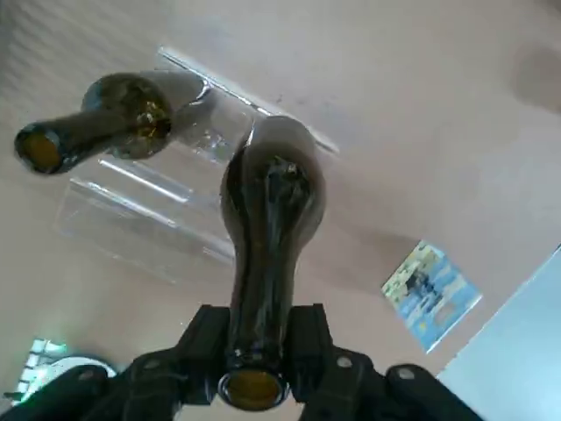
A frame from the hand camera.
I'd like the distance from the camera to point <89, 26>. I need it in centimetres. 45.6 centimetres.
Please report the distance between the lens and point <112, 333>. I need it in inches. 25.3 inches.
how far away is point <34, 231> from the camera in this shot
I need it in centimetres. 55.9 centimetres.
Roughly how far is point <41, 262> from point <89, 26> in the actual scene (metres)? 0.393 metres.
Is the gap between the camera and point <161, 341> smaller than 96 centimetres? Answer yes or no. Yes.
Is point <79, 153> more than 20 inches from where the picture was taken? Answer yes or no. No.
